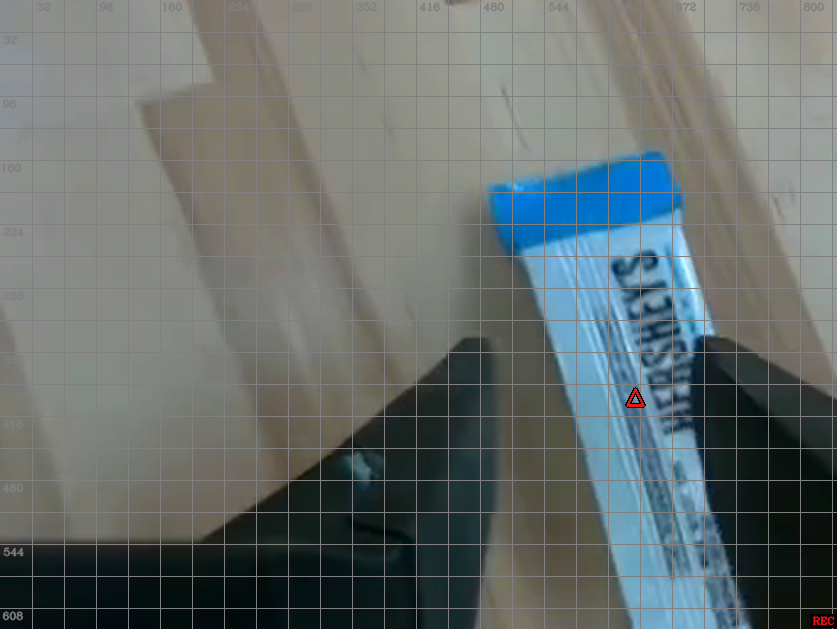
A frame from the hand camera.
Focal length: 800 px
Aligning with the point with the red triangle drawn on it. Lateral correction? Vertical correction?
0.5 cm to the right; 1.3 cm down
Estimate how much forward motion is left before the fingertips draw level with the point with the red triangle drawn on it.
~1.6 cm
